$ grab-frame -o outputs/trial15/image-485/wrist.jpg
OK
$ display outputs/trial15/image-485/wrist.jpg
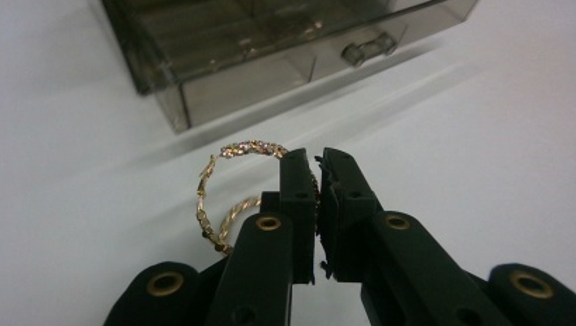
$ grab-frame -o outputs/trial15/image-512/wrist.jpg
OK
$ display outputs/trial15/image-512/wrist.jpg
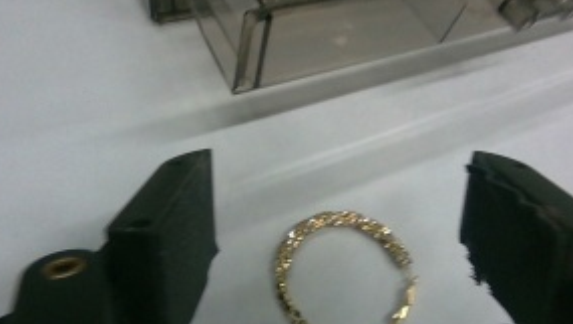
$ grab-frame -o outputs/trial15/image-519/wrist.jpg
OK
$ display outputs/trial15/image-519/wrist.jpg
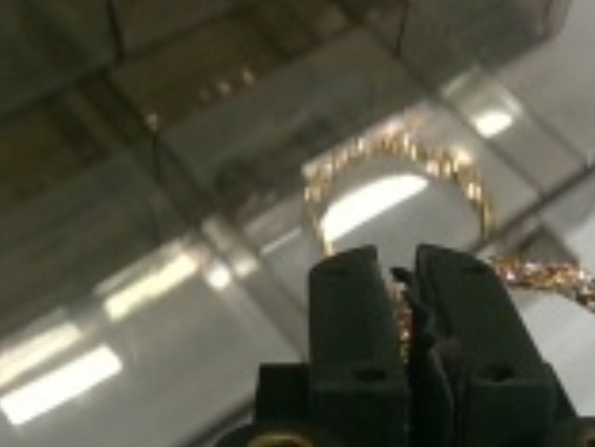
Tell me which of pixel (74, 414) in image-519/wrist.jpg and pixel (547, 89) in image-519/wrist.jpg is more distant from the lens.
pixel (547, 89) in image-519/wrist.jpg

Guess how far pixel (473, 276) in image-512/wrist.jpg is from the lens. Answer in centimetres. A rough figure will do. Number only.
14

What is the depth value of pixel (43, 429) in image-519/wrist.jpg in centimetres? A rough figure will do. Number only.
19

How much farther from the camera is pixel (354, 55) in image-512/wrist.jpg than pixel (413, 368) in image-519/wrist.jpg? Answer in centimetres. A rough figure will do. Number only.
5

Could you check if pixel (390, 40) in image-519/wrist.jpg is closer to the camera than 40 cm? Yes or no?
yes

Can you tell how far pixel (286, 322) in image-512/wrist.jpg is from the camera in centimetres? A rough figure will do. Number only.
13

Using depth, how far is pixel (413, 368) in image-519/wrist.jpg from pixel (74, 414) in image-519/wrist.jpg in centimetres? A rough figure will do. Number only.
13

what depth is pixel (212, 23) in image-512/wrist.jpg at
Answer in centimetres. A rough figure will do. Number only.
13

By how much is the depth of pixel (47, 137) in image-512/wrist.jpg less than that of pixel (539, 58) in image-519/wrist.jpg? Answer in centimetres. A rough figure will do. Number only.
12

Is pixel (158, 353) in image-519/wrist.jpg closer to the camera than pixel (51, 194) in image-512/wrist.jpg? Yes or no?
no

